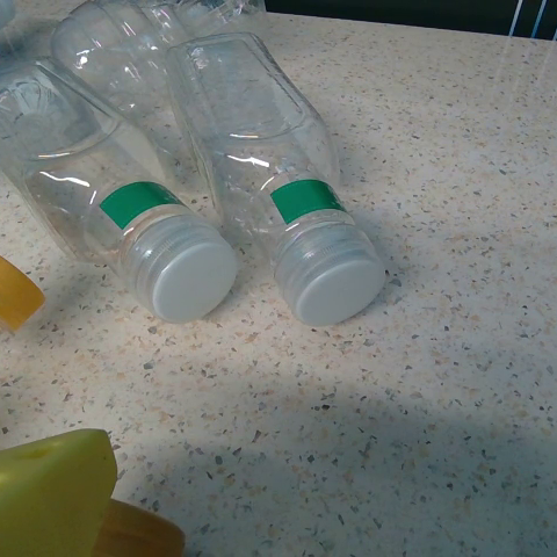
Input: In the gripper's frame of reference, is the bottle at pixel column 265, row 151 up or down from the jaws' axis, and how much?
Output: Up 3.7 centimetres.
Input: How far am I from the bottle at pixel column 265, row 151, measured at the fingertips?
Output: Approximately 13.8 centimetres.
